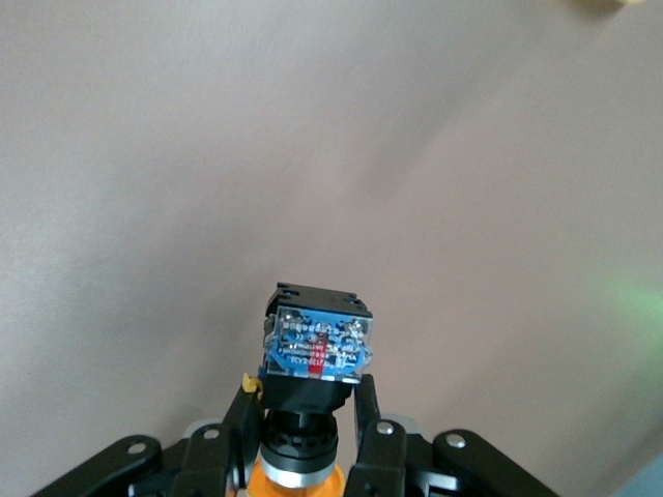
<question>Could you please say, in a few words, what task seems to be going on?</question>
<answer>gripping a small electrical component</answer>
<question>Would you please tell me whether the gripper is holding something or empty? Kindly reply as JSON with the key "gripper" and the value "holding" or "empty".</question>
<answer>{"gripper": "holding"}</answer>
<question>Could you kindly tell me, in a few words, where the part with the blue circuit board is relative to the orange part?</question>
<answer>above the orange part</answer>
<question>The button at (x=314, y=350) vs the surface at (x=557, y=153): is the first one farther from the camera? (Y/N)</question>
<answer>N.</answer>
